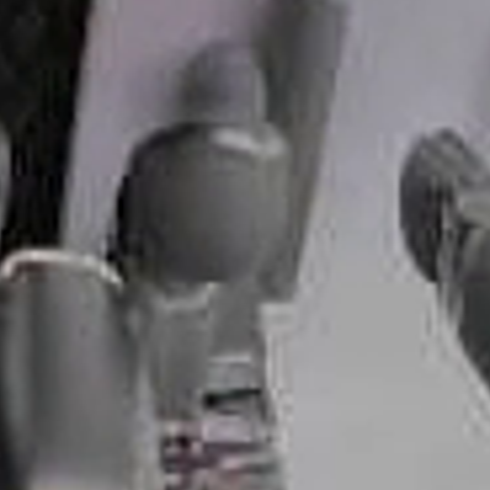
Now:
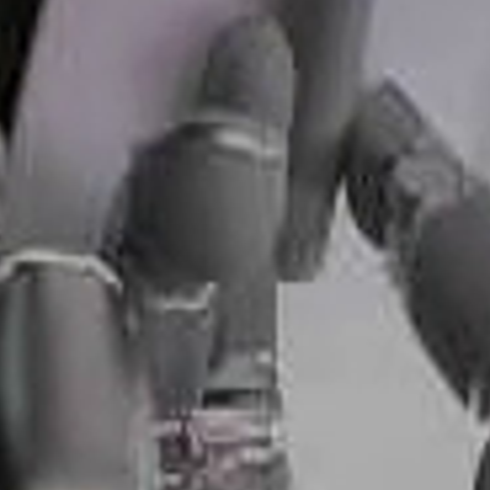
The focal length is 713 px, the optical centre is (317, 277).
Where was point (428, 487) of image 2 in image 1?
[460, 456]
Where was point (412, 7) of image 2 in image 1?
[396, 37]
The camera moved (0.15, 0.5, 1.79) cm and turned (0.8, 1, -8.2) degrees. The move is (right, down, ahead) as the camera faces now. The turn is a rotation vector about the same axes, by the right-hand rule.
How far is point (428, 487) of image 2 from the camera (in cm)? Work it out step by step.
In image 1: (460, 456)
Lens distortion: too large to triangulate
Depth ~ 21.6 cm
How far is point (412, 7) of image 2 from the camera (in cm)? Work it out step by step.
In image 1: (396, 37)
Lens distortion: too large to triangulate
Depth ~ 13.6 cm
